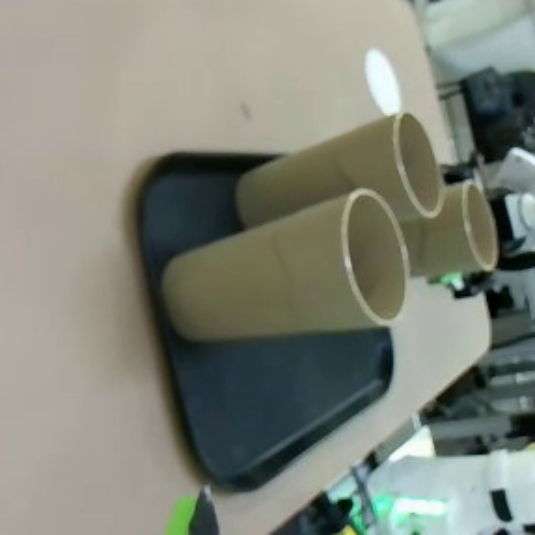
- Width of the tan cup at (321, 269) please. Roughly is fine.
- 72 mm
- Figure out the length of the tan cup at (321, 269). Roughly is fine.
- 169 mm
